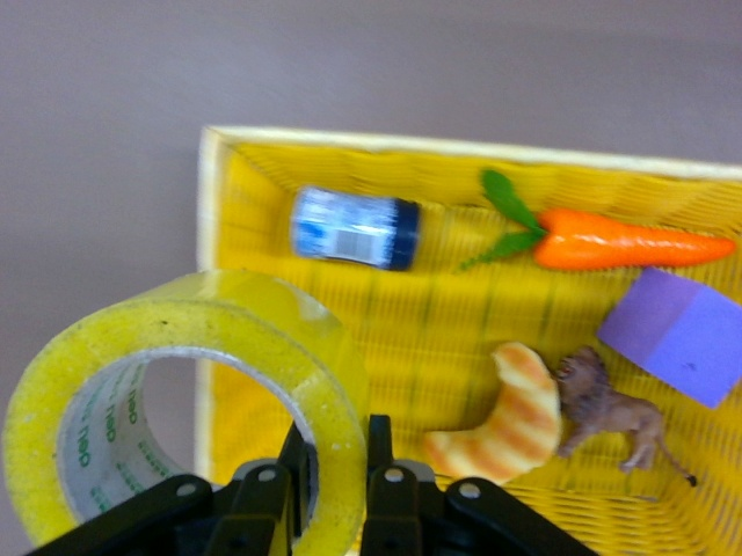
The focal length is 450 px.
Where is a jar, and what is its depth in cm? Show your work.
Position in the image: (354, 229)
Opposite edges: (291, 219), (417, 238)
Size in pixels = sqrt((417 - 291)^2 + (238 - 219)^2) = 127 px
Real size: about 8.1 cm
Distance = focal length * real size / size in pixels = 450 * 8.1 / 127 = 28.7 cm
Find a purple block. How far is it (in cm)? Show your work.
Position in the image: (678, 336)
Opposite edges: (656, 376), (709, 287)
Size in pixels = sqrt((709 - 656)^2 + (376 - 287)^2) = 104 px
Real size: about 6.3 cm
Distance = focal length * real size / size in pixels = 450 * 6.3 / 104 = 27.3 cm
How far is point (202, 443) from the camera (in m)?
0.31
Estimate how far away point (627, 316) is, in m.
0.32
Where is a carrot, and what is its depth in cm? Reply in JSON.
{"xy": [632, 248], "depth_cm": 29.9}
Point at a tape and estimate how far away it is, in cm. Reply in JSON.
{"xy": [175, 383], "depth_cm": 36.6}
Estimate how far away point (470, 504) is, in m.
0.10
